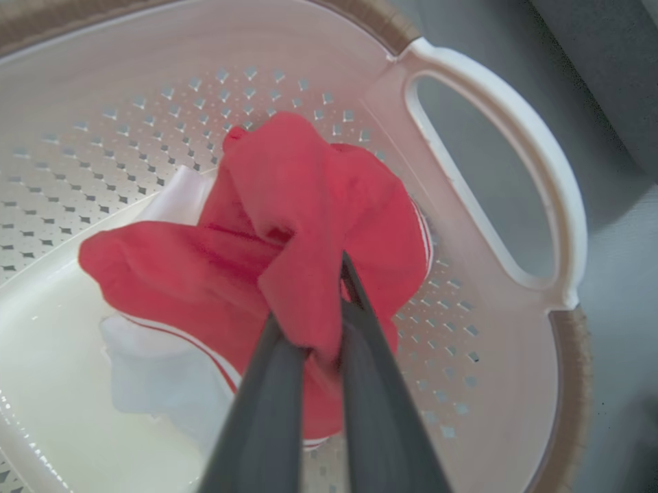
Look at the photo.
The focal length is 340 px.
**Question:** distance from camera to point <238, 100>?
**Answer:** 17.6 centimetres

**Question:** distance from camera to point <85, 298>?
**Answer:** 21.9 centimetres

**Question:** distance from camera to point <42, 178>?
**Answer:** 16.2 centimetres

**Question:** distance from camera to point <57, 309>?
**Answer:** 21.5 centimetres

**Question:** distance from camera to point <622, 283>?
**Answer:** 33.4 centimetres

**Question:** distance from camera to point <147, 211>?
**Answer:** 21.2 centimetres

